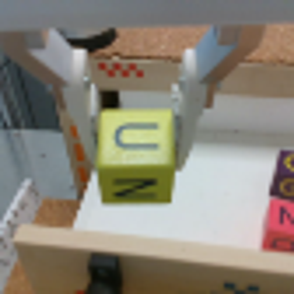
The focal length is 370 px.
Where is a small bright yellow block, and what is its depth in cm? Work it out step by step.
Pixel: (134, 159)
Endpoints: (99, 155), (173, 155)
Size in pixels = 173 - 99 = 74 px
Actual size ≈ 3.8 cm
Depth = focal length · actual size / size in pixels = 370 · 3.8 / 74 = 19.0 cm
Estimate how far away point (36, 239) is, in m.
0.272
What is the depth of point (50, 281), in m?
0.301
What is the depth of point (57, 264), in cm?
28.3
